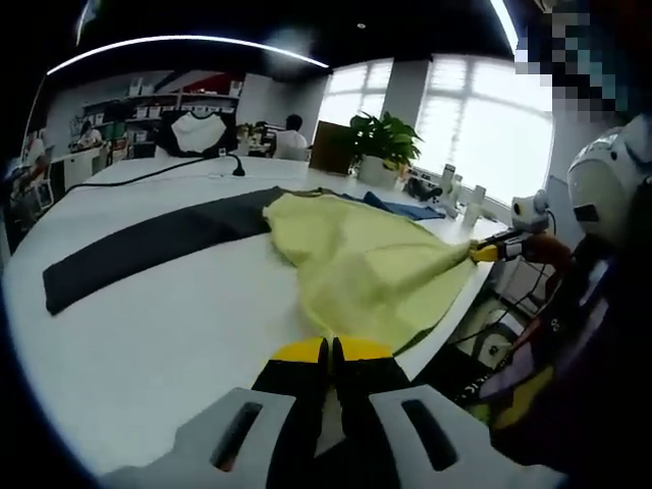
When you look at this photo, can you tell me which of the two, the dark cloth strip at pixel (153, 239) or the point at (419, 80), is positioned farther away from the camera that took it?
The point at (419, 80).
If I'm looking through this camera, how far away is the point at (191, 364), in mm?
Approximately 88mm.
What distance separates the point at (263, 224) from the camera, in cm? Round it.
Approximately 27cm.
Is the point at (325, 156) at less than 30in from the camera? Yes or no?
No.
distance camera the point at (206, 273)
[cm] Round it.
Approximately 16cm.
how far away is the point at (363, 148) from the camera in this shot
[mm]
Approximately 943mm.
